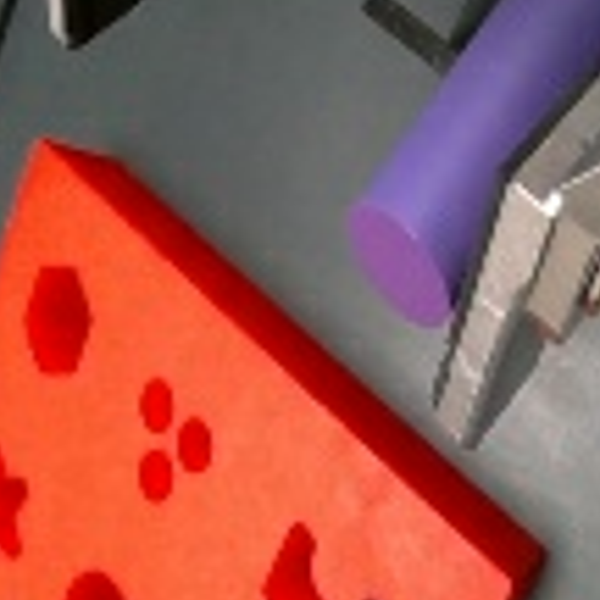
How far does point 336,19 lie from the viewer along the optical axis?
35.3cm

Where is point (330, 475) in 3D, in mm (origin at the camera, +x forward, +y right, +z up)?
(295, 10, -44)

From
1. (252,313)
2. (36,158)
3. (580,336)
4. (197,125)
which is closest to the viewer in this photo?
(580,336)

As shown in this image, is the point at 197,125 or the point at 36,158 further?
the point at 197,125

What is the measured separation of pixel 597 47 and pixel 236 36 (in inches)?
6.92

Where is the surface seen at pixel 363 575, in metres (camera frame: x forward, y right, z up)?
(0.289, 0.021, -0.068)

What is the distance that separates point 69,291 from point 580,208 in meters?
0.30

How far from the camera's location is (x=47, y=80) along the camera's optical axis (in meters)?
0.42

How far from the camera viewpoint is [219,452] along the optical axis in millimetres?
315

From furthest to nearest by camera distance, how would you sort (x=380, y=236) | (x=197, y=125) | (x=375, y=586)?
1. (x=197, y=125)
2. (x=375, y=586)
3. (x=380, y=236)

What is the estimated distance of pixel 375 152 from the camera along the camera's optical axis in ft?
1.13

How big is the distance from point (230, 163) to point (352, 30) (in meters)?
0.07

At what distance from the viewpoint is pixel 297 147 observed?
0.36 metres

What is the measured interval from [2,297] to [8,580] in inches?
3.63

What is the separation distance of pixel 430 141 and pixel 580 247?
0.11 metres

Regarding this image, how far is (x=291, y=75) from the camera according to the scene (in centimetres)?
36.2

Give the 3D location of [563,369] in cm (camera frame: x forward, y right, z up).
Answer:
(31.1, 9.0, -1.8)

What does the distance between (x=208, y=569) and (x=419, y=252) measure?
146 millimetres

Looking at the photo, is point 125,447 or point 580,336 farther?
point 125,447

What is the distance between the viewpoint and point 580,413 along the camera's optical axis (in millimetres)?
308

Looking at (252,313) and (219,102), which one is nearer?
(252,313)

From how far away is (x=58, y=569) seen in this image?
0.35 meters

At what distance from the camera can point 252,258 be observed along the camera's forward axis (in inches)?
14.51
